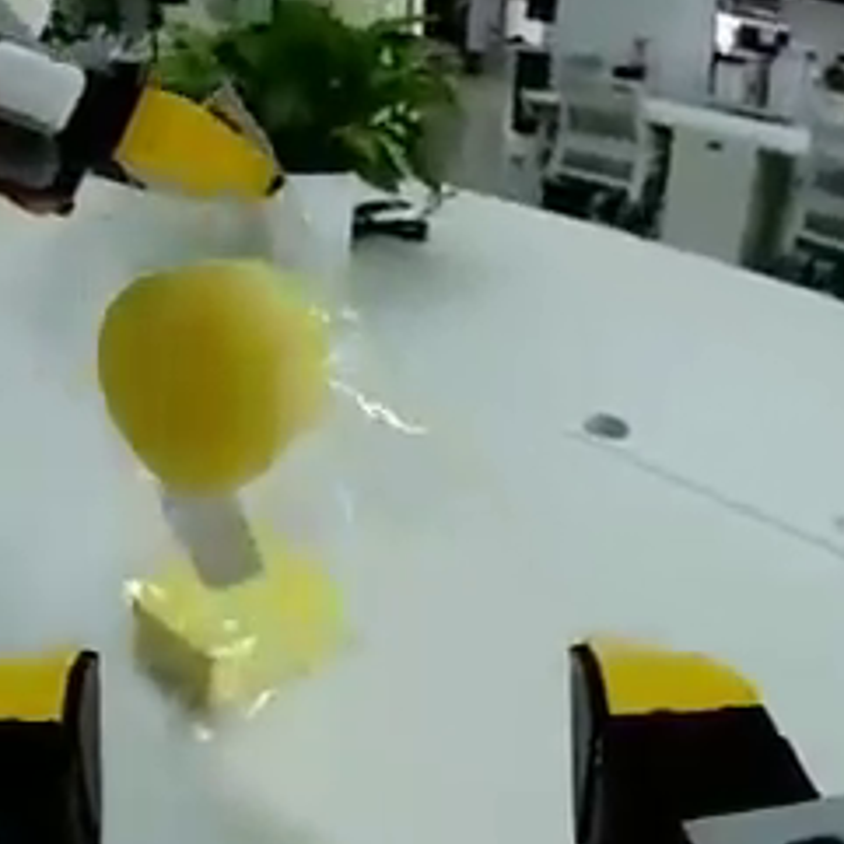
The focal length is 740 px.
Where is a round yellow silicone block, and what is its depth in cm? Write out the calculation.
Position in the image: (208, 344)
Endpoints: (122, 436), (302, 297)
Size in the image = √((302 - 122)² + (436 - 297)²) = 227 px
True size ≈ 7.9 cm
Depth = focal length · true size / size in the image = 740 · 7.9 / 227 = 25.8 cm
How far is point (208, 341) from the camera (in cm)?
23.5
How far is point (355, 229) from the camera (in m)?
1.048
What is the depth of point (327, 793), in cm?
28.5
